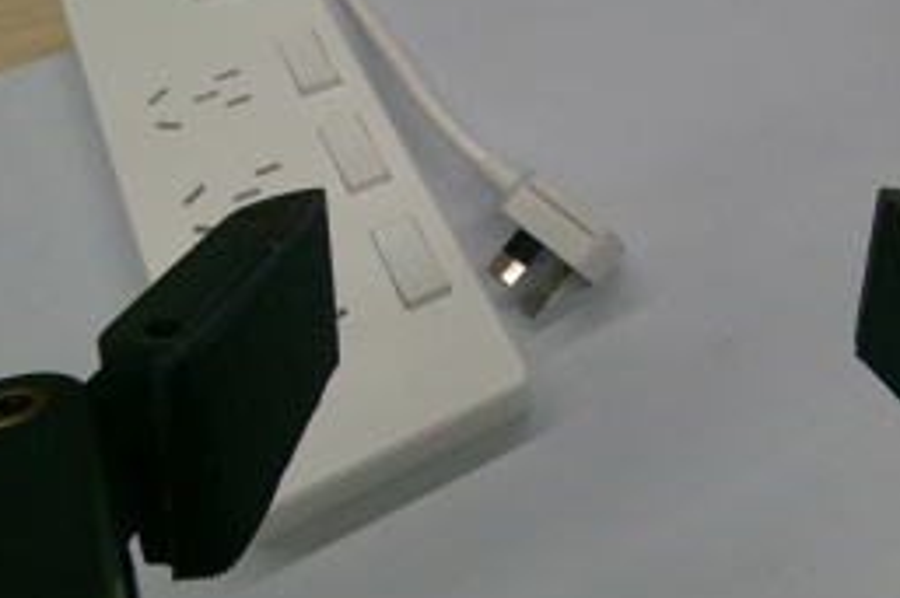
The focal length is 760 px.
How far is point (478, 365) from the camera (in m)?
0.212
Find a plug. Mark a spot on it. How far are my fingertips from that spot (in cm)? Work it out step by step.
Where the fingertips would meet: at (617, 244), depth ~ 11.2 cm
Plug: at (562, 239), depth ~ 22.5 cm
Forward = object depth - fingertip depth = 22.5 - 11.2 = 11.3 cm
Right of the fingertips ~ -0.6 cm
Down from the fingertips ~ 0.0 cm
Distance = sqrt(forward**2 + right**2 + down**2) = sqrt(11.3**2 + (-0.6)**2 + 0.0**2) = 11.3 cm
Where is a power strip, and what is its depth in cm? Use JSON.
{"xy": [243, 117], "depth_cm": 25.1}
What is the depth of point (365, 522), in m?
0.212
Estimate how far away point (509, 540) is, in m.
0.212
